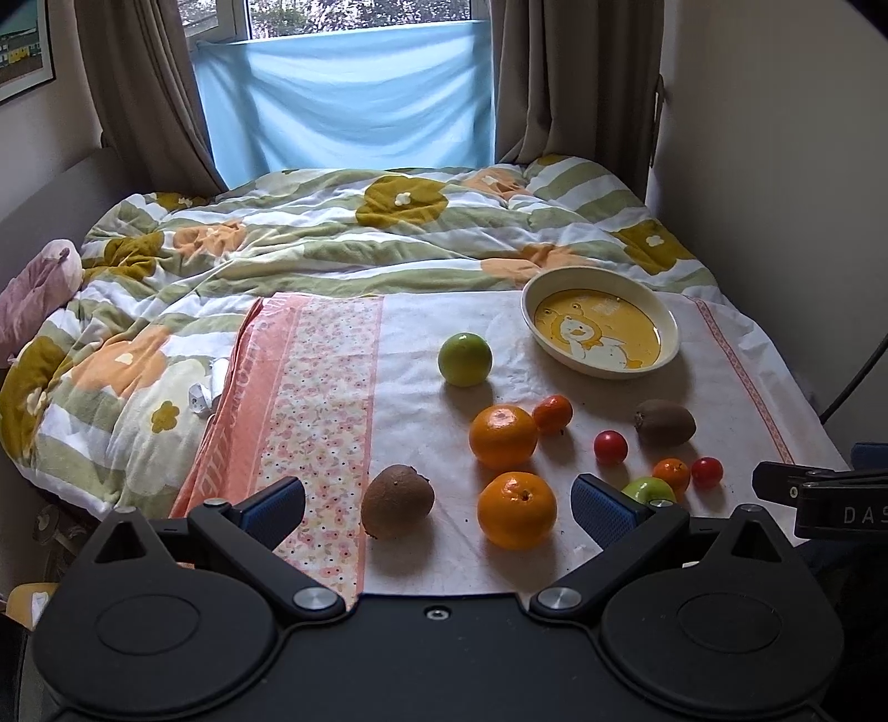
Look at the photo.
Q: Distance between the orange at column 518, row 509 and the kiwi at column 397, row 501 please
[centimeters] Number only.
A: 9.0
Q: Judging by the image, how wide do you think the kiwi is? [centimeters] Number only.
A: 6.2
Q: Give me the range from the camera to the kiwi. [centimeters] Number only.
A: 30.4
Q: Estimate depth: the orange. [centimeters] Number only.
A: 28.6
